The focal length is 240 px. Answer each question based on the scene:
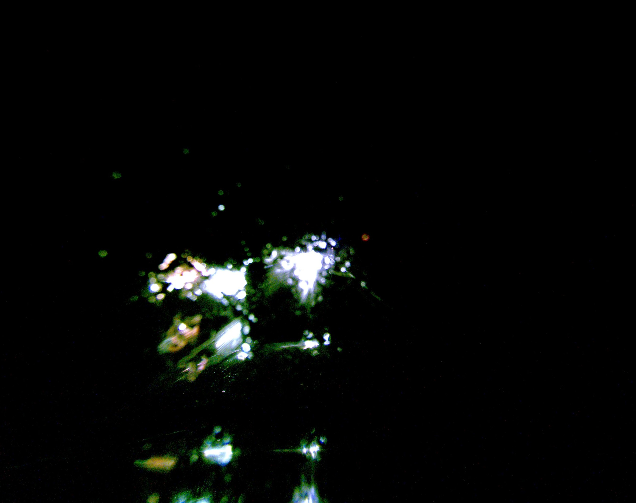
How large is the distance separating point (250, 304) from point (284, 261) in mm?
28674

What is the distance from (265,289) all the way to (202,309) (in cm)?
270

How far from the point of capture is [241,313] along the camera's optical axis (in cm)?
601

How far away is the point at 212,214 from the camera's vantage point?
53.8 metres

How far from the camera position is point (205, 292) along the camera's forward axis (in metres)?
7.35

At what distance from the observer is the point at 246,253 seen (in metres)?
9.47

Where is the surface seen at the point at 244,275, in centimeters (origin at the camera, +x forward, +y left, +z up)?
(789, 258, -84)

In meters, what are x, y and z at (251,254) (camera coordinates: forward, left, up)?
(9.62, 2.87, -0.16)

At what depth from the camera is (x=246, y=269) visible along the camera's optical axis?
7.97m

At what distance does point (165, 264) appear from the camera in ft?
139

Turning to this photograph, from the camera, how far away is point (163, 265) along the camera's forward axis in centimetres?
3964

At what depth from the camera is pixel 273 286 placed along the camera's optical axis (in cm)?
1009

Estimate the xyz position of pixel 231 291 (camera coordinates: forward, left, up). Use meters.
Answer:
(7.51, 2.85, -1.29)

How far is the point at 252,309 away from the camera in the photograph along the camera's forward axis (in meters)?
6.74
